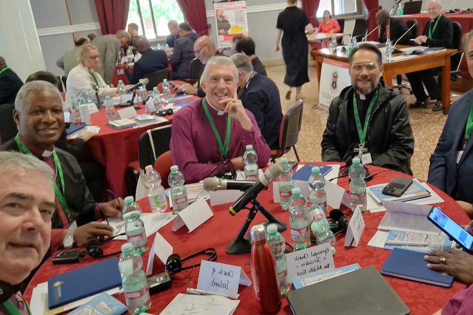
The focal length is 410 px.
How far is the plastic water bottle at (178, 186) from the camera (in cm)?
202.1
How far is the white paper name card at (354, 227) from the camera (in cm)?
153.3
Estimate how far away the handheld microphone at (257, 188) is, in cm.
143.5
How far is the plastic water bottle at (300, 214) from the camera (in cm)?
153.1
